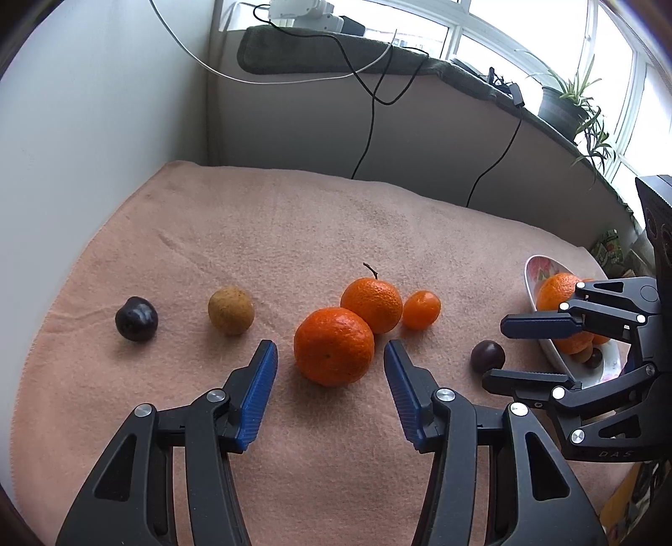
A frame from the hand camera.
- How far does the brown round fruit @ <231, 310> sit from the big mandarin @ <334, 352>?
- approximately 5.9 centimetres
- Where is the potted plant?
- The potted plant is on the windowsill.
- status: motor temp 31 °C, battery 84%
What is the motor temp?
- 31 °C
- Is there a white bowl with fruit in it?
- Yes, there is a white bowl with fruit in it on the right.
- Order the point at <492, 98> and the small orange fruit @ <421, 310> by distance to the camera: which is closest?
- the small orange fruit @ <421, 310>
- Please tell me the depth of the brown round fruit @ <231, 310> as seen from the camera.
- approximately 13.0 centimetres
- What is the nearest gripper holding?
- The gripper is not holding anything; its jaws are open.
